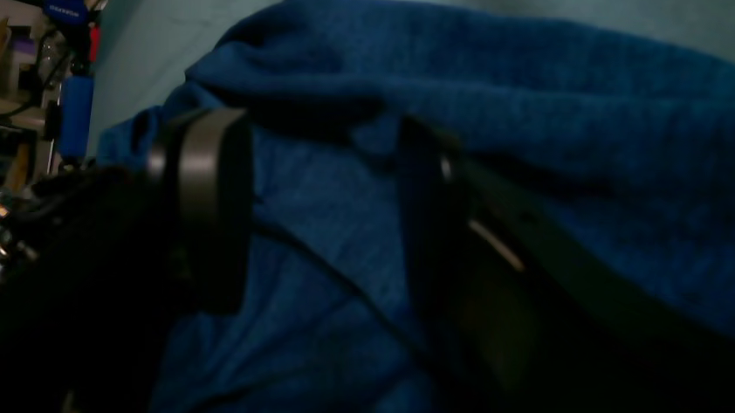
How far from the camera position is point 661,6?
0.128 m

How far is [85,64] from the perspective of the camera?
2.188 ft

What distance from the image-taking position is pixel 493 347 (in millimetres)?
84

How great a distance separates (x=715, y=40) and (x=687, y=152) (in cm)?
3.9

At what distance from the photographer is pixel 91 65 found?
65.5cm

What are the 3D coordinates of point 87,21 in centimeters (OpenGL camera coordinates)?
(-41.8, 27.5, -65.7)

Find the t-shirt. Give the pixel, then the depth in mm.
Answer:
(633, 136), 104 mm

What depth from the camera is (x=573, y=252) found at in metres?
0.073

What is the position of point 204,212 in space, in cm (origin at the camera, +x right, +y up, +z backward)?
(-2.9, -0.1, -8.4)

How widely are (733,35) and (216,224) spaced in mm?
125

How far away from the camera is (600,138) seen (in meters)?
0.106

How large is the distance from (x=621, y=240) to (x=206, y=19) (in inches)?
13.68

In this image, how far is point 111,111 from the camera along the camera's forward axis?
53.1cm

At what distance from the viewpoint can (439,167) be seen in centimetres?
9.4

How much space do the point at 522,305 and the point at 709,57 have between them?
0.083 metres
